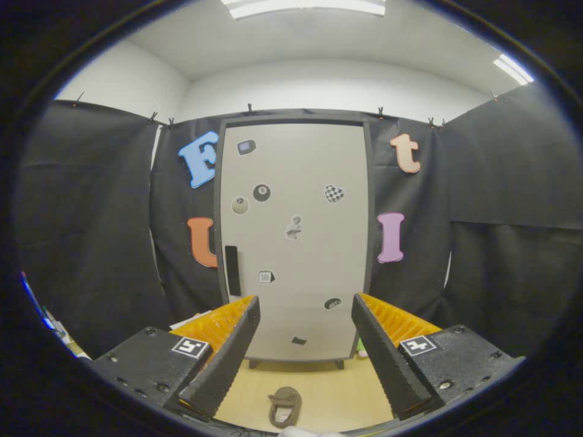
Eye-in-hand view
the spot at pixel (170, 304) / the slim black vertical handle seen at (232, 270) distance	105.3 centimeters
the spot at pixel (265, 190) camera range	42.3 centimeters
the slim black vertical handle seen at (232, 270) observed depth	42.2 centimeters
front-most of the spot at pixel (257, 272), the spot at pixel (170, 304)	The spot at pixel (257, 272)
farther from viewpoint the spot at pixel (395, 195) vs the spot at pixel (280, 215)	The spot at pixel (395, 195)
